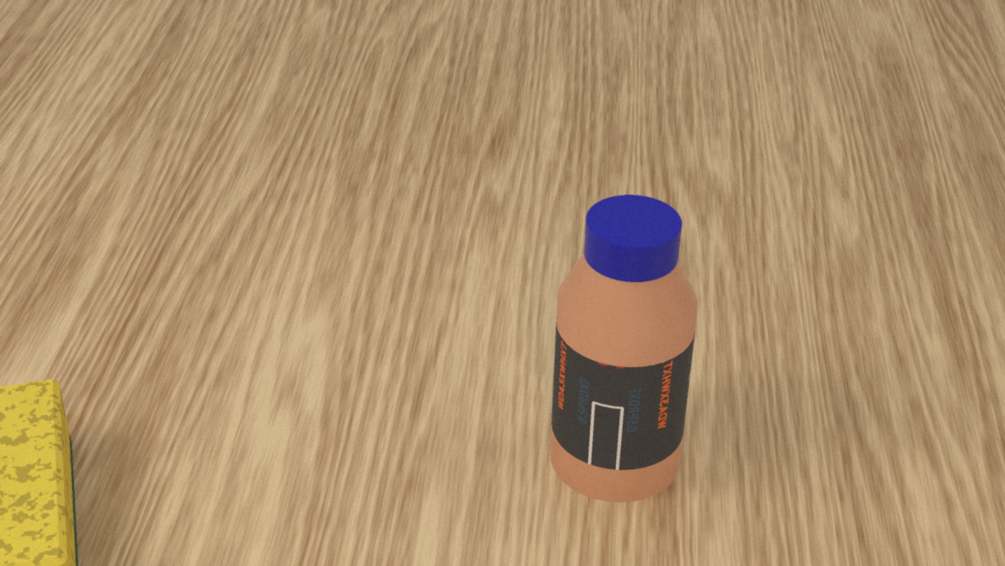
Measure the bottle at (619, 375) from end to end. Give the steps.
Real span ~ 10.6 cm
Endpoints: (606, 500), (638, 195)
Span in pixels = sqrt((638 - 606)**2 + (500 - 195)**2) = 307 px
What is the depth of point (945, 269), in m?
0.62
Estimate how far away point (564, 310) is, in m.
0.47
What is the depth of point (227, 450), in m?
0.52
